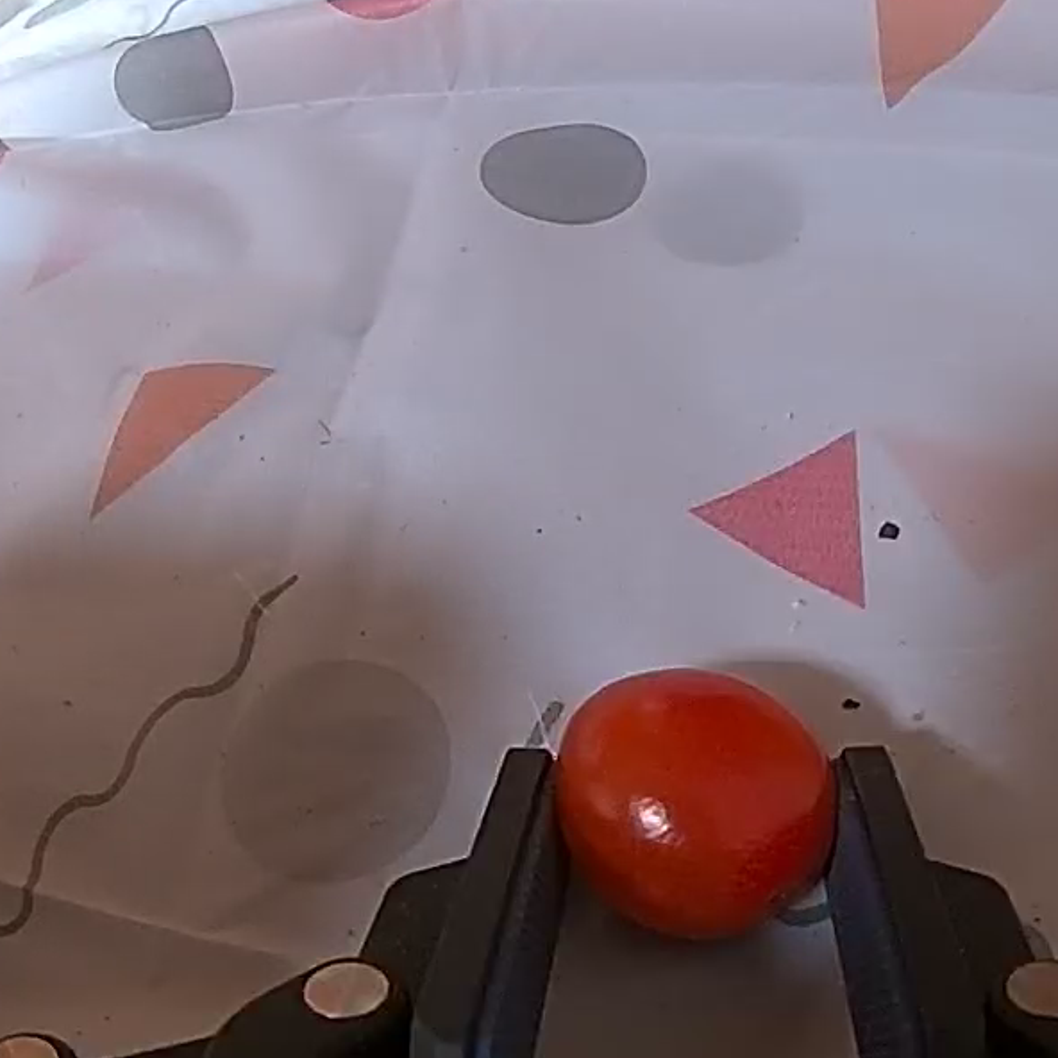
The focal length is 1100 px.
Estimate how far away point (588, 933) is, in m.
0.11
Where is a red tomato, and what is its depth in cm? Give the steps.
Pixel: (696, 801)
Edges: (694, 669), (694, 942)
Size in the image = 942 − 669 = 273 px
True size ≈ 2.9 cm
Depth = focal length × true size ÷ size in the image = 1100 × 2.9 ÷ 273 = 11.7 cm
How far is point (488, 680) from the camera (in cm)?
13.6
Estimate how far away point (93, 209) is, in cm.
20.7
